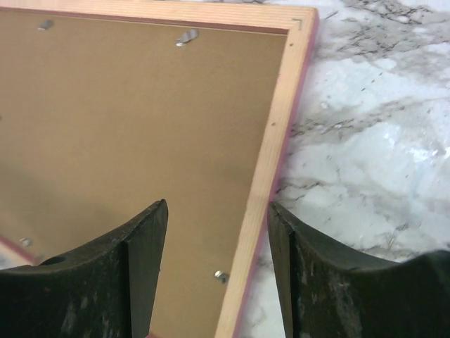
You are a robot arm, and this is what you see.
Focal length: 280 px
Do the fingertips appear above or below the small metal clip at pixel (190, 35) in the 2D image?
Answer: Below.
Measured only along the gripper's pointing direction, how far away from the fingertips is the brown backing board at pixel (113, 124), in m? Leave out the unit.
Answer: 0.139
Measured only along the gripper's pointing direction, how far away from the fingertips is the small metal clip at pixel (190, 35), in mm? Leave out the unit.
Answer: 162
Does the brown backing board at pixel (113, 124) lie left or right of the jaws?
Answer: left
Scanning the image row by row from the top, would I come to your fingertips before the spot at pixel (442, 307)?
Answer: Yes.
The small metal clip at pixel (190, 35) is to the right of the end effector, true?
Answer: No.
